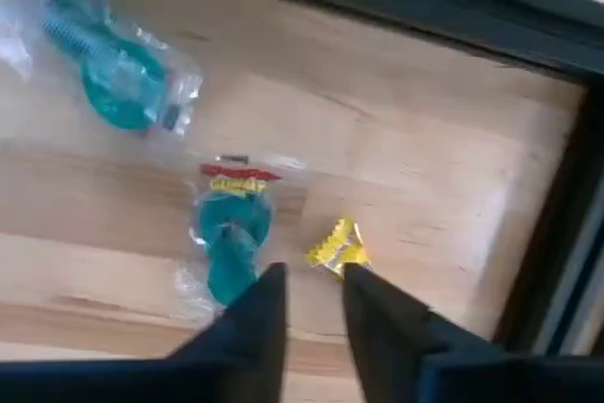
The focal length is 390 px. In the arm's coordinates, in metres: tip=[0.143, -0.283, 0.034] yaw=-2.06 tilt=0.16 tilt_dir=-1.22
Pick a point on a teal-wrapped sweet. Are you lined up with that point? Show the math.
Teal-wrapped sweet: at (228, 234)
Spot straight below the gripper: (303, 236)
Error right in the image ~ -0.027 m
Error up in the image ~ 0.008 m
Image right, in the arm's axes = (cos(yaw), sin(yaw)) = (cos(-2.06), sin(-2.06)) = (-0.470, -0.883)
Image up, in the arm's axes = (-sin(yaw), cos(yaw)) = (0.883, -0.470)
Move = error right * image right + error up * image up = -0.027 * (-0.470, -0.883) + 0.008 * (0.883, -0.470) = (0.020, 0.020) m
Target = tip + move = (0.143, -0.283) + (0.020, 0.020) = (0.163, -0.263) m
Distance to move = sqrt(0.020**2 + 0.020**2) = 0.028 m
Lined up (within 0.02 m)? 0.028 >= 0.02, so no
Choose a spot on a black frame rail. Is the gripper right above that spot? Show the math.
Black frame rail: at (562, 225)
Spot straight below the gripper: (303, 236)
Error right in the image ~ 0.105 m
Error up in the image ~ 0.003 m
Image right, in the arm's axes = (cos(yaw), sin(yaw)) = (cos(-2.06), sin(-2.06)) = (-0.470, -0.883)
Image up, in the arm's axes = (-sin(yaw), cos(yaw)) = (0.883, -0.470)
Move = error right * image right + error up * image up = 0.105 * (-0.470, -0.883) + 0.003 * (0.883, -0.470) = (-0.047, -0.094) m
Target = tip + move = (0.143, -0.283) + (-0.047, -0.094) = (0.096, -0.377) m
Distance to move = sqrt((-0.047)**2 + (-0.094)**2) = 0.105 m
Lined up (within 0.02 m)? 0.105 >= 0.02, so no
